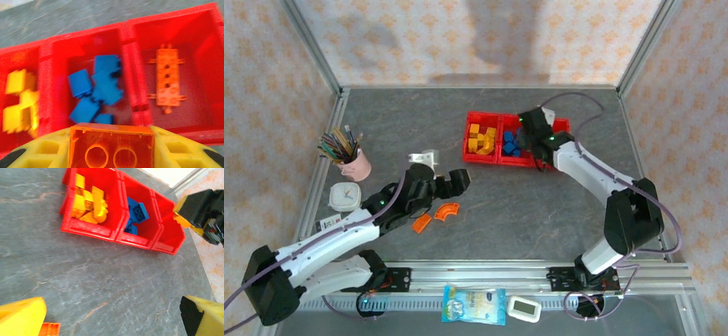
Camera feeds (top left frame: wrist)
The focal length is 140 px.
### If you measured straight from the orange brick near (112, 148) to the spot at pixel (57, 54) with a ruler, what would you get?
17.5 centimetres

### How far away from the viewer does the orange brick near (112, 148) sit?
8.3 centimetres

### How far off is the spot at pixel (64, 46) from whoever took this picture?
21.1 centimetres

### Depth to the spot at pixel (100, 155), please.
8.1 centimetres

### Q: distance between the spot at pixel (170, 53) and the spot at pixel (186, 87)?
6.4 centimetres

### How far away from the viewer does the spot at pixel (170, 53) sit?
22.7 centimetres

### If I'm looking through this camera, how far away is the spot at pixel (57, 54)?
21.1 centimetres

### What depth would a depth sensor at the camera report for the spot at pixel (51, 31)?
31.3 centimetres

